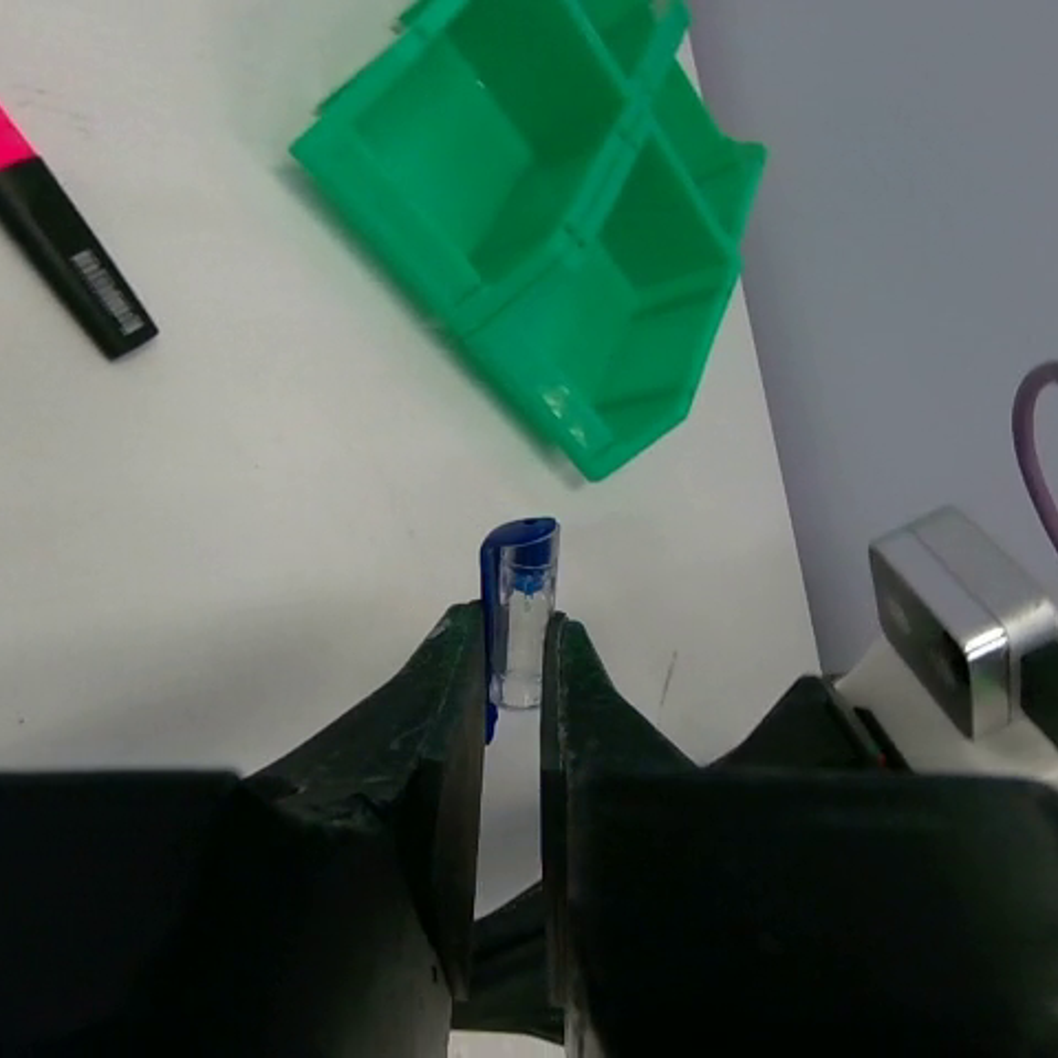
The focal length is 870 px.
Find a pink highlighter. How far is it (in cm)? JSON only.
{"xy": [40, 217], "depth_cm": 30.7}
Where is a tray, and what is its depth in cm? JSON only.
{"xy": [532, 199], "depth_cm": 48.8}
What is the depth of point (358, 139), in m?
0.384
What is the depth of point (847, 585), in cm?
76.7
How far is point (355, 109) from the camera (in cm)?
37.8
